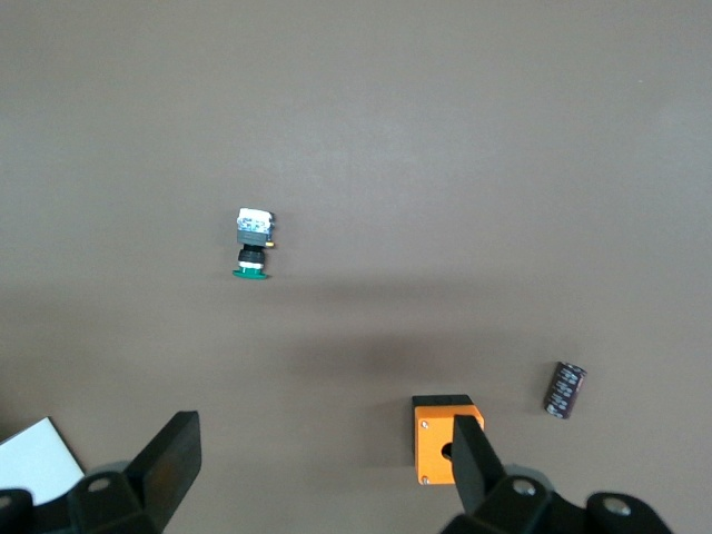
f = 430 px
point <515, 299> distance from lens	51.8 cm
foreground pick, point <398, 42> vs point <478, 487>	Point <478, 487>
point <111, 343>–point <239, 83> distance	34.6 cm
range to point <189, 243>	50.8 cm
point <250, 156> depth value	49.5 cm
